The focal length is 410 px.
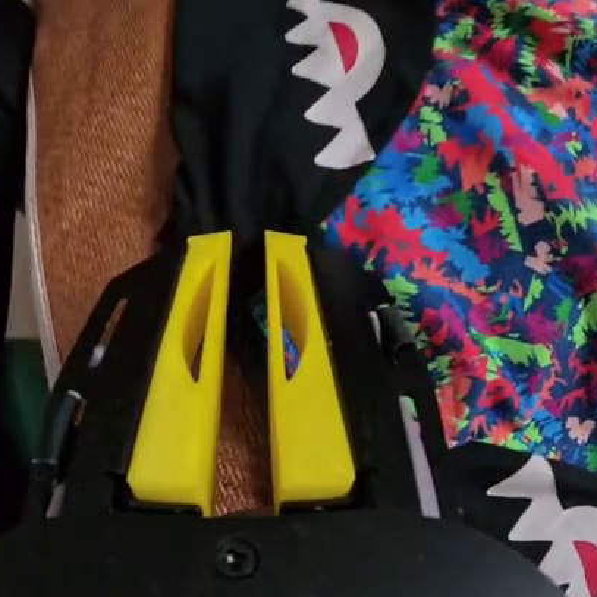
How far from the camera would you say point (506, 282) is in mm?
198

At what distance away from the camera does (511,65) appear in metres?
0.21

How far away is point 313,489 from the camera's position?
6.5cm

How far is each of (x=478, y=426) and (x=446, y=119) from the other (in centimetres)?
16.2

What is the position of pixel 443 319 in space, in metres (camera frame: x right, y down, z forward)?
(0.069, 0.011, 0.193)

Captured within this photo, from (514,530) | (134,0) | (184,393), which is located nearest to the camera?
(184,393)

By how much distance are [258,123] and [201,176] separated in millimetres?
43

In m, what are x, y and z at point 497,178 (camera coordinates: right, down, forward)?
(0.108, -0.062, 0.203)

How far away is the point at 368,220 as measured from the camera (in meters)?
0.20

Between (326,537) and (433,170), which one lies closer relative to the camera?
(326,537)

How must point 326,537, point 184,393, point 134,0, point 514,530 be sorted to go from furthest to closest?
point 134,0 > point 514,530 > point 184,393 > point 326,537

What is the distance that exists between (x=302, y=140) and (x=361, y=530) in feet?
0.65

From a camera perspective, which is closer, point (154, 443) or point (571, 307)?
point (154, 443)

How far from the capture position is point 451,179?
207 millimetres

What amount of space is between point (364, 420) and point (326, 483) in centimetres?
1.4

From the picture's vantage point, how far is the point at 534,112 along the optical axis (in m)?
0.21

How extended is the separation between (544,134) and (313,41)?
0.15 metres

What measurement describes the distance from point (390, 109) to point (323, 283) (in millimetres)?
158

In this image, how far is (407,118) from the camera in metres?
0.21

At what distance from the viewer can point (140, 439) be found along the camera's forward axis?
0.222ft

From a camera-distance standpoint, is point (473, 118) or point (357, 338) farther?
point (473, 118)

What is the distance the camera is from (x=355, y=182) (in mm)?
211

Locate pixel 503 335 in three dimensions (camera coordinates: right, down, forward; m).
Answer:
(0.102, 0.020, 0.194)
